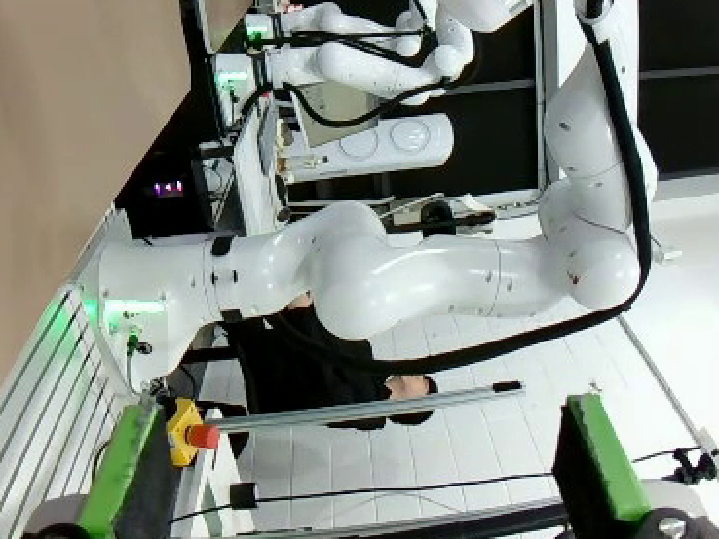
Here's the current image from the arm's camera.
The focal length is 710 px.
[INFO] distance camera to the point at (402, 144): 486.4 centimeters
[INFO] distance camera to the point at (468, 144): 514.9 centimeters
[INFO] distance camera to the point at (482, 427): 349.4 centimeters
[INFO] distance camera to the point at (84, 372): 82.6 centimeters
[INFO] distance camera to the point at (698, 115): 496.1 centimeters
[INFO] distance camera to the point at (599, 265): 84.3 centimeters
